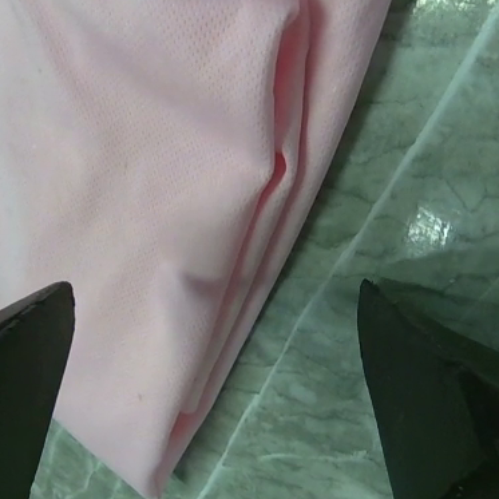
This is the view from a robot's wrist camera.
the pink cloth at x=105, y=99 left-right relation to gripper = Left.
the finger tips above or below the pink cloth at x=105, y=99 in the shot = Below.
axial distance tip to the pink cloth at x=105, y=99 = 0.050 metres.
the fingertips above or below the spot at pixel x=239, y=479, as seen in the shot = Above.
